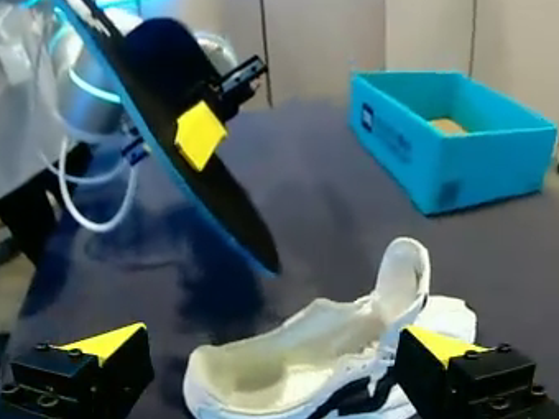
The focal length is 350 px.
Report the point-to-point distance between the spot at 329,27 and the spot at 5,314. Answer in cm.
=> Somewhere around 225.4 cm.
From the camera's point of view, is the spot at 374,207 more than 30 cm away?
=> Yes.
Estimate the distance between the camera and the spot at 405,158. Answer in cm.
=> Depth: 56.1 cm.
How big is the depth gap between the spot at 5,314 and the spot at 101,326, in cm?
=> It's 86.1 cm farther away.
